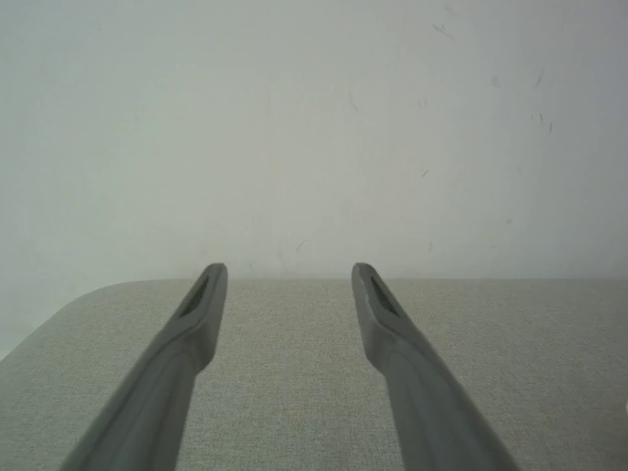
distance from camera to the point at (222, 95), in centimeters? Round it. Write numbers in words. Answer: Forty-seven centimetres.
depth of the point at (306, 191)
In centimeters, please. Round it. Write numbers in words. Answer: Fifty-four centimetres.
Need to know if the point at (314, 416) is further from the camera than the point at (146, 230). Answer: No.
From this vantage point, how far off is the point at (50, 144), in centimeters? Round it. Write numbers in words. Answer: Forty-nine centimetres.
